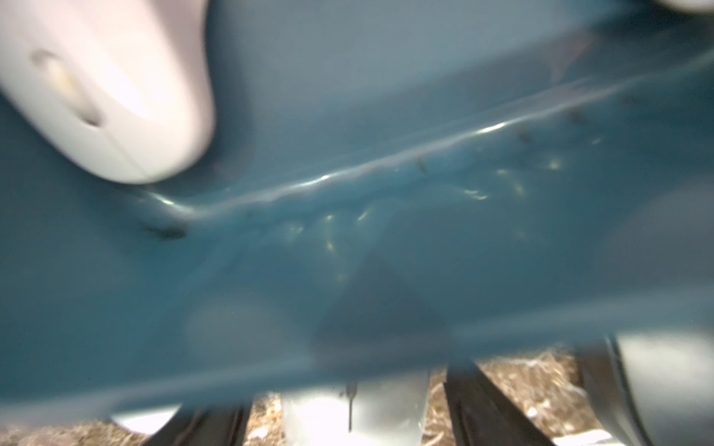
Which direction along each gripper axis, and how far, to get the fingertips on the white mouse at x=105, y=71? Left by 5.7 cm, up by 9.1 cm and forward by 0.5 cm
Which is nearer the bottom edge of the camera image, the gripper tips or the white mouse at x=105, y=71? The gripper tips
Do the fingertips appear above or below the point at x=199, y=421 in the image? Above
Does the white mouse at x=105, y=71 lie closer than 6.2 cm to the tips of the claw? Nope
